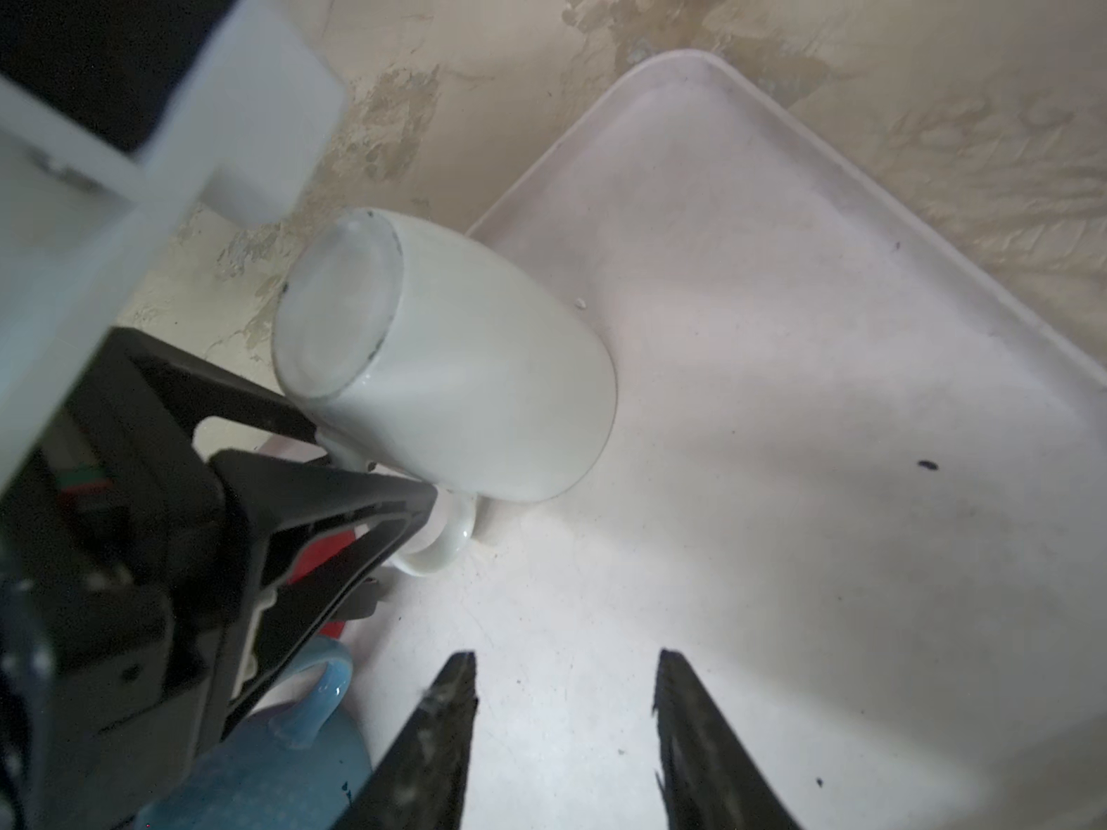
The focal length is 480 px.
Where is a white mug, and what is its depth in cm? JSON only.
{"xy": [449, 375], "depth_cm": 12.9}
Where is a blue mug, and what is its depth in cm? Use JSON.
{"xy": [275, 783], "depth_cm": 17.9}
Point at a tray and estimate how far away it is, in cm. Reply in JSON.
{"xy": [932, 548], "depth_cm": 13.9}
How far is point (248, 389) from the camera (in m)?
0.136
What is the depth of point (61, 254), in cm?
6.1
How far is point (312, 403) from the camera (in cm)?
12.2
